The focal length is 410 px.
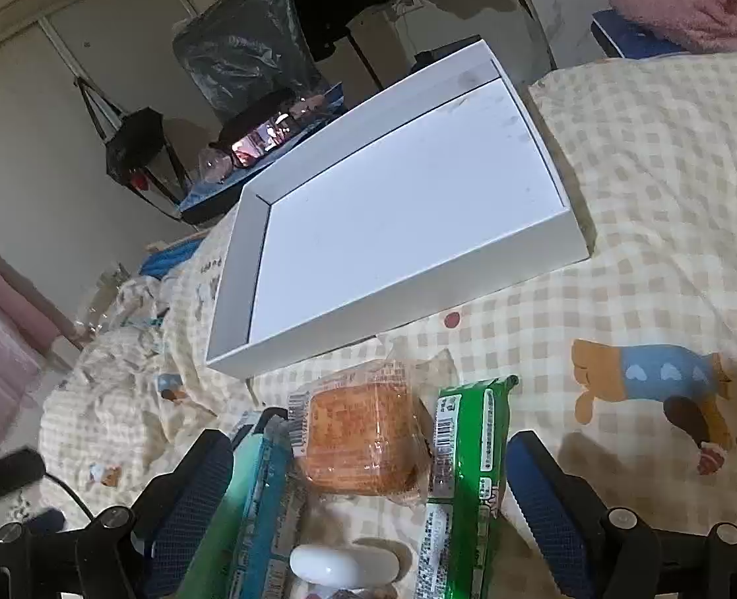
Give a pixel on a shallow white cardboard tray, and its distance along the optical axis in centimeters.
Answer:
(408, 214), 26.8 centimeters

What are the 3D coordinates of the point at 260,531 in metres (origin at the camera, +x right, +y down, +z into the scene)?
(-0.056, 0.119, 0.181)

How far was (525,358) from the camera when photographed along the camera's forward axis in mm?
162

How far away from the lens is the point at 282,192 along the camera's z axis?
38.7 centimetres

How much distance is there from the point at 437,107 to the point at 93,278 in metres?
1.515

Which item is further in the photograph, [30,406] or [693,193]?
[30,406]

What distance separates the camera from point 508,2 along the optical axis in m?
1.225

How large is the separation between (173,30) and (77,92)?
0.551m

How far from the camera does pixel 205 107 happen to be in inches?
67.98

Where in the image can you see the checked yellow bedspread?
(727, 283)

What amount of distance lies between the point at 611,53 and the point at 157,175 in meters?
1.594

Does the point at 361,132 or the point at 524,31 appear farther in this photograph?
the point at 524,31

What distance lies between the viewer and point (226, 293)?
325 millimetres

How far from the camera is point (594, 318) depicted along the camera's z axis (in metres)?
0.151

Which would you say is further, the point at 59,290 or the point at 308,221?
the point at 59,290

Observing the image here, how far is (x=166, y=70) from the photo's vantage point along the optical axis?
1543 mm

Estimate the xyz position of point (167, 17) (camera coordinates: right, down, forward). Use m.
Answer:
(-1.008, -1.459, 1.524)

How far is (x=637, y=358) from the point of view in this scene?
0.425ft

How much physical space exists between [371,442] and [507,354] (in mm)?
72
